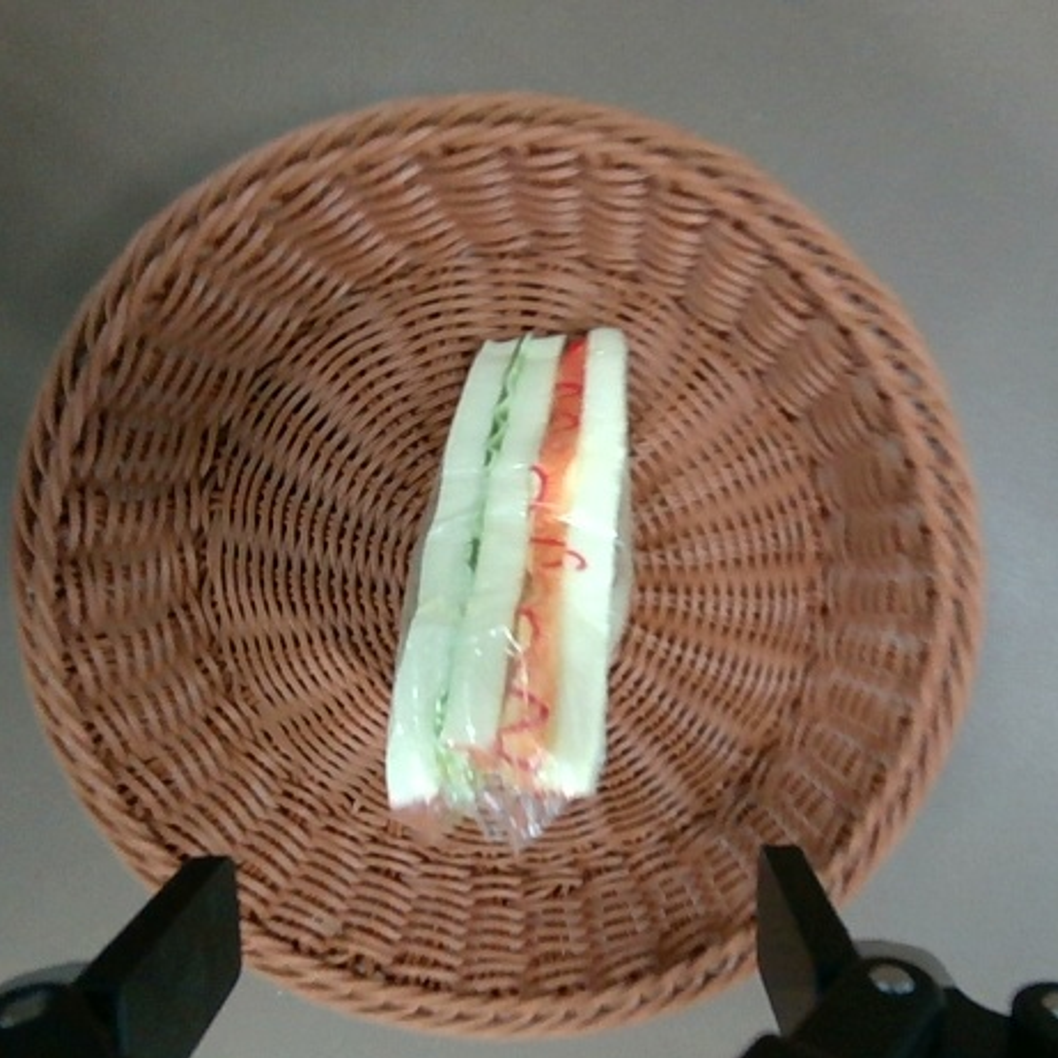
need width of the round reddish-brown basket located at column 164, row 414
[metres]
Something like 0.291 metres.
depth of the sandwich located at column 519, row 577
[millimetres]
Close to 224 millimetres.
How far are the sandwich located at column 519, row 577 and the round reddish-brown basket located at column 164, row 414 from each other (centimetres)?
Roughly 14.0 centimetres.
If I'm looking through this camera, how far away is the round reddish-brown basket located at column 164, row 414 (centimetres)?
Approximately 27.8 centimetres.
